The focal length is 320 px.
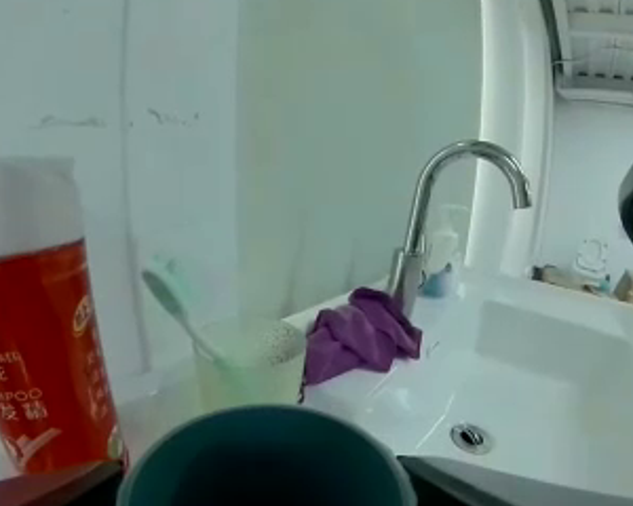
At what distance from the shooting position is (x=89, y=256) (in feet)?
0.636

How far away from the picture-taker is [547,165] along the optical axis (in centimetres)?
227.3

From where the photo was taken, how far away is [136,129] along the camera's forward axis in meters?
0.208

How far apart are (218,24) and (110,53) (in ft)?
0.325

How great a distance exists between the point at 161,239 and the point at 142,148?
7.1 cm

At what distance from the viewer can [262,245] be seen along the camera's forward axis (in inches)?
19.57

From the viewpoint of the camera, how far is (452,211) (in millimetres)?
573

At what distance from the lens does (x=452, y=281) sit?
597mm

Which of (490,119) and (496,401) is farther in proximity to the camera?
(490,119)

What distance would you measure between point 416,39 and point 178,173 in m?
0.901

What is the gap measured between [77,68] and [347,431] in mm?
259

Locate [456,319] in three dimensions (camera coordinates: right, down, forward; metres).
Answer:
(0.261, 0.117, 0.562)

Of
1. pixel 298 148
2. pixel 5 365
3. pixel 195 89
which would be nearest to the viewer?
pixel 5 365

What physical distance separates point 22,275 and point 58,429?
2.58 inches

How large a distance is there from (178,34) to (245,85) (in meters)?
0.214

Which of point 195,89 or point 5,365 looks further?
point 195,89

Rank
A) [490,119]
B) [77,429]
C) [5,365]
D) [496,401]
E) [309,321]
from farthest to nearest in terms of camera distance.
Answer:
[490,119] → [496,401] → [309,321] → [77,429] → [5,365]

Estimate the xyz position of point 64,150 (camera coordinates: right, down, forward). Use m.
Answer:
(-0.162, -0.074, 0.172)

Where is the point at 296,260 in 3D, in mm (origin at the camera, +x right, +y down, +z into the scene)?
(-36, 13, 570)

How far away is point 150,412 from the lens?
208 mm

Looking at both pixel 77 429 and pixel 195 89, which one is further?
pixel 195 89

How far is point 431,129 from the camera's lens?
985 mm

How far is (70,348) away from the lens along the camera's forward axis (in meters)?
0.097
